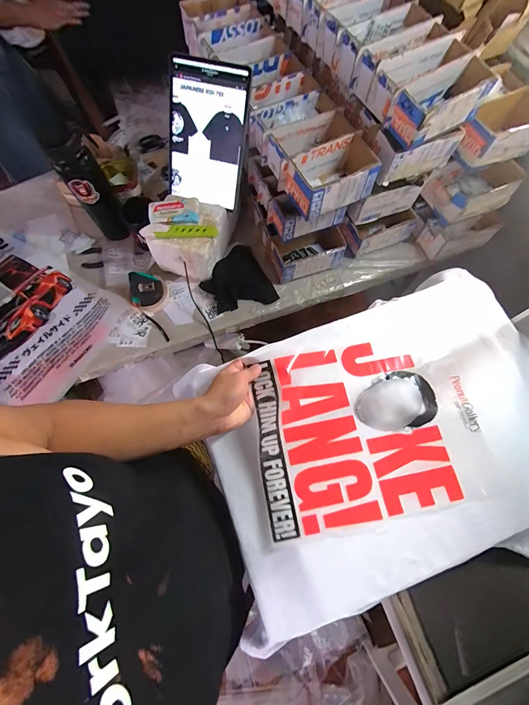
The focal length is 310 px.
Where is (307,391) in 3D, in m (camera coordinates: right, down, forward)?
(0.073, 0.066, 0.520)

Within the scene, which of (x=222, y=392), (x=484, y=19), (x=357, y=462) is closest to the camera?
(x=222, y=392)

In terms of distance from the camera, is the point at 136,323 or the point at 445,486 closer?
the point at 445,486

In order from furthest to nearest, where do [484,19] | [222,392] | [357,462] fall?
[484,19], [357,462], [222,392]

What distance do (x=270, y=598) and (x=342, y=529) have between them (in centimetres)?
13.8

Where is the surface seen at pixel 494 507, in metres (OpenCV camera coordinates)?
(0.345, 0.233, 0.463)

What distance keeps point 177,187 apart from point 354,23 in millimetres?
470

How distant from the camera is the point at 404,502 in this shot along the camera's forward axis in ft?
1.529

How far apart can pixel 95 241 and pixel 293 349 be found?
603mm

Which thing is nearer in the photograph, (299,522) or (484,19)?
(299,522)

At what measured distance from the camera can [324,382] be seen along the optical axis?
529 mm

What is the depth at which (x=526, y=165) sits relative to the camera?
682 millimetres

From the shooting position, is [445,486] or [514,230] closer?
[445,486]

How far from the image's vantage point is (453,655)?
1.534 ft

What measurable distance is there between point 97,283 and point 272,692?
4.634ft

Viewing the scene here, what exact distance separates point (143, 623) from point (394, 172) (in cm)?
76.9

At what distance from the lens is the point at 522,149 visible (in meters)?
0.642

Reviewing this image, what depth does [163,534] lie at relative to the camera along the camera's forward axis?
31.4cm

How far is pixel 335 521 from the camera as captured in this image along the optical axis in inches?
18.03

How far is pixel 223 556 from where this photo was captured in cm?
42.3

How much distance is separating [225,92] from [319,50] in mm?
245

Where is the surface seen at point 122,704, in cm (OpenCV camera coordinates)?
(-8.7, 21.5, 18.9)

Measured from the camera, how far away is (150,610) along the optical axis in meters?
0.248
